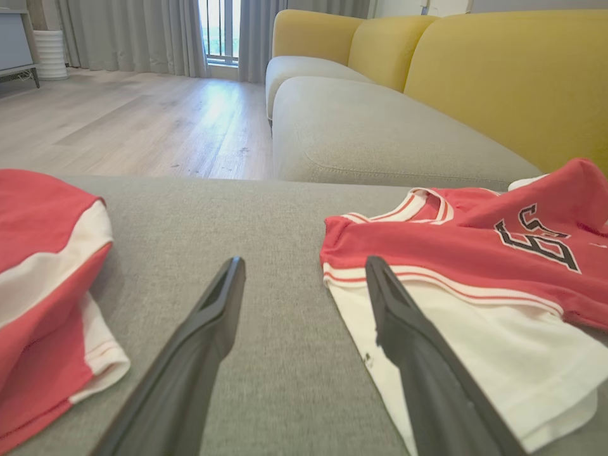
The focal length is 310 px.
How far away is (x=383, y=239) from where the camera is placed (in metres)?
0.236

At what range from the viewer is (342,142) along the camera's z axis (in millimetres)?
622

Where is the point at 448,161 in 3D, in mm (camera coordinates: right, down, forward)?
(285, -130, 612)

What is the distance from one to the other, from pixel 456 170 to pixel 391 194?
30.4 cm

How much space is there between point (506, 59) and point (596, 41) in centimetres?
25.6

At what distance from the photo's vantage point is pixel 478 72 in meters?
0.992

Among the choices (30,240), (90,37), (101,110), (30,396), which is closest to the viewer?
(30,396)

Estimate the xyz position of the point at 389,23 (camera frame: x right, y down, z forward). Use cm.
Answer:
(47.6, -114.3, 175.1)

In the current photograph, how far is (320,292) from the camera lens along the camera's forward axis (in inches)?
8.19

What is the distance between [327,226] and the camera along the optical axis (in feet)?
0.804

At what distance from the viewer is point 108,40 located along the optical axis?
301.9cm

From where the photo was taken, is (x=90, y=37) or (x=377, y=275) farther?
(x=90, y=37)

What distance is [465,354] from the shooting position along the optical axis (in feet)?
0.568

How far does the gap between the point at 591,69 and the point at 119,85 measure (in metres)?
2.948

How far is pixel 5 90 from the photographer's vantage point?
6.883 feet

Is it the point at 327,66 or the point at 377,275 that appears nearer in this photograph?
the point at 377,275

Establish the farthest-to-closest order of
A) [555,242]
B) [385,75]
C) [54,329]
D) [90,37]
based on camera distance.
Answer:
[90,37]
[385,75]
[555,242]
[54,329]

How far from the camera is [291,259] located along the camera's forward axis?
235 millimetres

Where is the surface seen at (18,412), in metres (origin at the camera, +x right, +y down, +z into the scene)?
(-0.121, 0.078, 0.121)

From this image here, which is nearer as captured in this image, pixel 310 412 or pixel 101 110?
pixel 310 412

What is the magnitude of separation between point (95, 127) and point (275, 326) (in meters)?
1.886

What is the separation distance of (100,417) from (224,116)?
2139 mm

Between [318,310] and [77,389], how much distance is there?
0.130 metres
